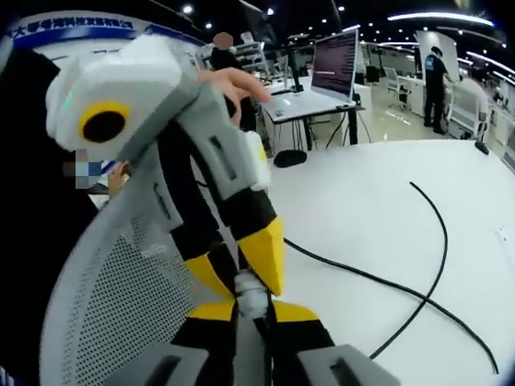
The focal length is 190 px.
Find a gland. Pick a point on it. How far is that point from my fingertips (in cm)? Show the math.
Where the fingertips would meet: pixel (261, 303), depth ≈ 12.5 cm
Gland: pixel (249, 293), depth ≈ 11.0 cm
Forward = object depth - fingertip depth = 11.0 - 12.5 = -1.5 cm
Right of the fingertips ≈ -0.8 cm
Down from the fingertips ≈ -1.5 cm
Total distance = √(forward² + right² + down²) = √((-1.5)² + (-0.8)² + (-1.5)²) = 2.3 cm
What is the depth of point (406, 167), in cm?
42.1
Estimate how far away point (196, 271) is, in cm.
12.1
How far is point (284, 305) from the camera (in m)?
0.103
